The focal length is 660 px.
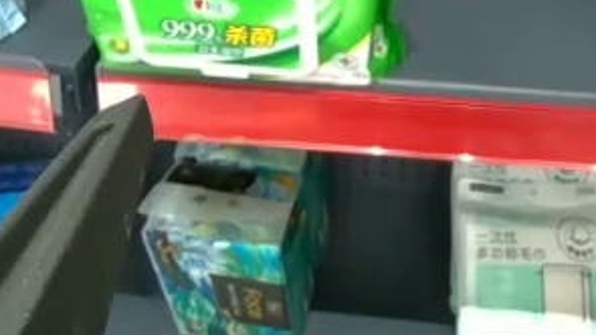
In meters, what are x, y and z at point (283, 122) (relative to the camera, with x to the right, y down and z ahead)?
(-0.008, -0.028, 0.419)

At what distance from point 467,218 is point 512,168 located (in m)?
0.089

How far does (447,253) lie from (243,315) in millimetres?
267

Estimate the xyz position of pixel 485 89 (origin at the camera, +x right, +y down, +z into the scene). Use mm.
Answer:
(115, -47, 397)

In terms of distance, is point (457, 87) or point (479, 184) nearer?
point (457, 87)

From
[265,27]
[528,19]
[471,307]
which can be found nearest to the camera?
[265,27]

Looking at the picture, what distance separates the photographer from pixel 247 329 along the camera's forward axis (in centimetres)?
68.0

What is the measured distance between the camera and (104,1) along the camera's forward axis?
0.387 meters

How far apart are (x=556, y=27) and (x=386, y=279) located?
40.0 centimetres

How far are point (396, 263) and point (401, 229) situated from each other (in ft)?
0.161

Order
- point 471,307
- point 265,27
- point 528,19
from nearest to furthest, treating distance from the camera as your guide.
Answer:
point 265,27 < point 528,19 < point 471,307

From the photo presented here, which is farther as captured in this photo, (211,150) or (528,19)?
(211,150)

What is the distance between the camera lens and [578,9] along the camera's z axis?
46.6 centimetres

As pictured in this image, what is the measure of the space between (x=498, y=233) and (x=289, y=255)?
0.753 ft

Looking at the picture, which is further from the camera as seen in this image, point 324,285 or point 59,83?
point 324,285

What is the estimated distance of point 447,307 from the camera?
0.741 metres

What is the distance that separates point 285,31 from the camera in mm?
373

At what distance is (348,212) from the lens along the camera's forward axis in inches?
32.72

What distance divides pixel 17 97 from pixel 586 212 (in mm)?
559

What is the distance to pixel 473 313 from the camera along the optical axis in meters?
0.660

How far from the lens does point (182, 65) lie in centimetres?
40.7

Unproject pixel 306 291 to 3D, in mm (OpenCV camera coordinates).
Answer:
(11, 132, 713)

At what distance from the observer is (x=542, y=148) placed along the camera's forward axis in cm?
39.9
